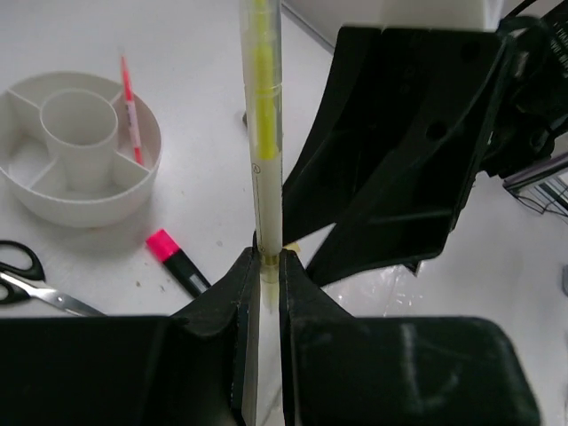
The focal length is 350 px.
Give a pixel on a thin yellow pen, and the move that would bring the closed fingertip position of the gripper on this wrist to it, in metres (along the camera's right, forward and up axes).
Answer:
(264, 133), offset (-0.001, -0.048, 0.041)

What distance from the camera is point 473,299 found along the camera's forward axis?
0.606 meters

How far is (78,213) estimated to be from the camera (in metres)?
0.329

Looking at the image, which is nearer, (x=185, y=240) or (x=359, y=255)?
(x=359, y=255)

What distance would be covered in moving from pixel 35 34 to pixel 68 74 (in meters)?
0.170

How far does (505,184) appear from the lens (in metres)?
0.784

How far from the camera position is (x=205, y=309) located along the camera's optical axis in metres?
0.083

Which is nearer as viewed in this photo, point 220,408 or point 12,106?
point 220,408

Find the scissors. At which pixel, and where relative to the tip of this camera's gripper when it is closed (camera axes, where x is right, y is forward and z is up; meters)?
[27,277], offset (-0.254, 0.194, -0.043)

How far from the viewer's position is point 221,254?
0.445 metres

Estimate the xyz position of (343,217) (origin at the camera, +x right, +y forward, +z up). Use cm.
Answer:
(2.4, 14.3, 0.0)

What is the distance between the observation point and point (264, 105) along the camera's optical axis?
0.095 metres

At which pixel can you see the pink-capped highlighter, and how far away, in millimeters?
[177,263], 403 millimeters

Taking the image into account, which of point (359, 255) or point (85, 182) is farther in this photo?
point (85, 182)

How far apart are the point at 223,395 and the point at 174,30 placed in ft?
1.995

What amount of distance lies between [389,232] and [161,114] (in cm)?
41.7

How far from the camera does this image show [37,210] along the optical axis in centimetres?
32.7

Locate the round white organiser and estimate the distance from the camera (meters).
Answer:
(80, 192), 0.375 meters

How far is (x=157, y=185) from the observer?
1.450 ft

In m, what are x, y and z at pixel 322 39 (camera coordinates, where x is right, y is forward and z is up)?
(0.075, 0.718, 0.371)

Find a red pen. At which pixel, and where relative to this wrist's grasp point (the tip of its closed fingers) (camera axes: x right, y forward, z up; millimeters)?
[130, 116], offset (-158, 213, 123)

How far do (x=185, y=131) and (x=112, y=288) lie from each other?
23.2cm
